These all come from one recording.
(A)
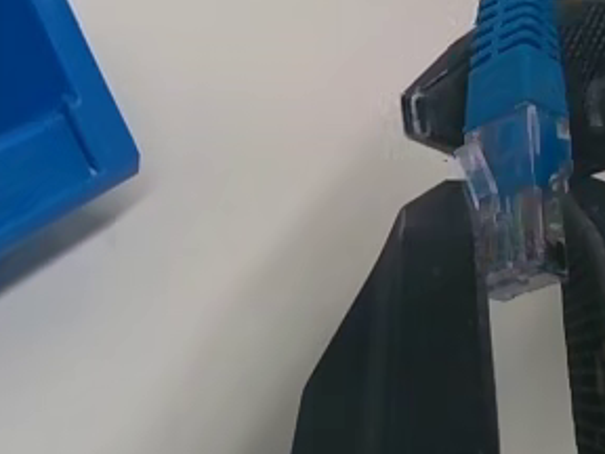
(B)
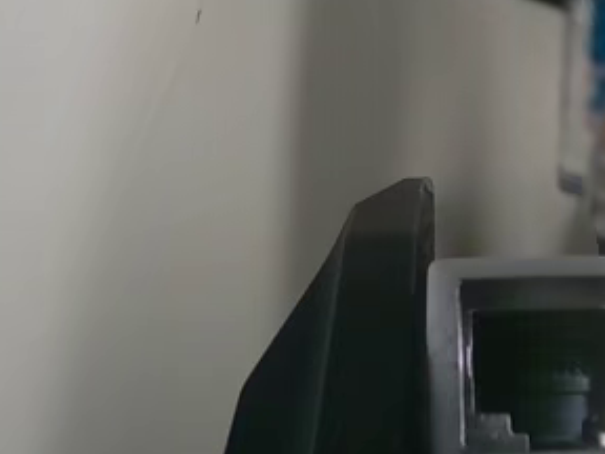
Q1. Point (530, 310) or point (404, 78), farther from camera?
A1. point (404, 78)

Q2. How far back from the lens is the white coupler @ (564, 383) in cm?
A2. ~7 centimeters

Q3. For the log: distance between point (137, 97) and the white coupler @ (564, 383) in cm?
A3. ~8 centimeters

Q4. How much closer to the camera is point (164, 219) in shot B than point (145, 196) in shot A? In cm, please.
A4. 15 centimeters

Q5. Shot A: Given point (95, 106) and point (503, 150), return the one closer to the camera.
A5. point (503, 150)

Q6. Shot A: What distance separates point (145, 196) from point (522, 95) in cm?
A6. ~20 centimeters

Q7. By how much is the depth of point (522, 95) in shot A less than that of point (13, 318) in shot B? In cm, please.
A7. 3 centimeters

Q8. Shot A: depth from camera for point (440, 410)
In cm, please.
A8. ~6 centimeters

